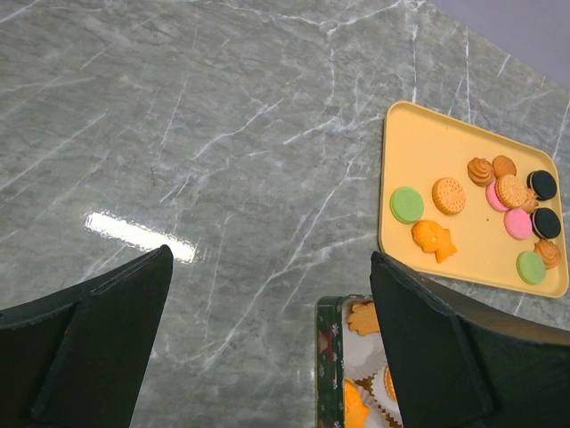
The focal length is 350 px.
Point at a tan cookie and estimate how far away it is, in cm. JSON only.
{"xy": [362, 320], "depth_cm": 35.7}
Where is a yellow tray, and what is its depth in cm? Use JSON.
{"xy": [430, 146], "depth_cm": 46.9}
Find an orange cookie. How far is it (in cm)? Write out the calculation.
Position in the image: (448, 193)
Edge pixels: (448, 177), (448, 214)
Apparent span = 214 - 177 = 37 px
True span ~ 4.9 cm
Depth = focal length * true span / apparent span = 350 * 4.9 / 37 = 46.4 cm
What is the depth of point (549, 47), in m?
0.56
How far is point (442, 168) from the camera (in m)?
0.47
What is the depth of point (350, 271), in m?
0.39
